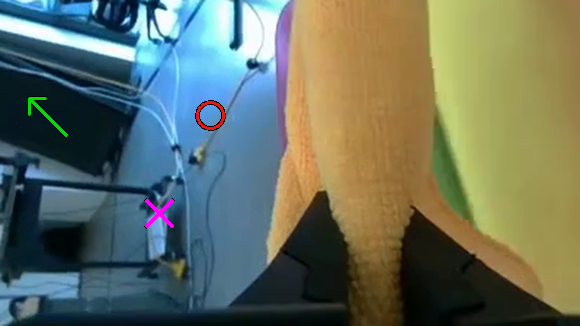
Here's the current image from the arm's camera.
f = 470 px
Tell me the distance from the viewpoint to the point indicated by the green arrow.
4.53 m.
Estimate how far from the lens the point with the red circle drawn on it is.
3.02 m.
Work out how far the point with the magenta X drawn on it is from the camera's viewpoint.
3.27 m.
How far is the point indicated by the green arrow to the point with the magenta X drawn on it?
2.20 m.
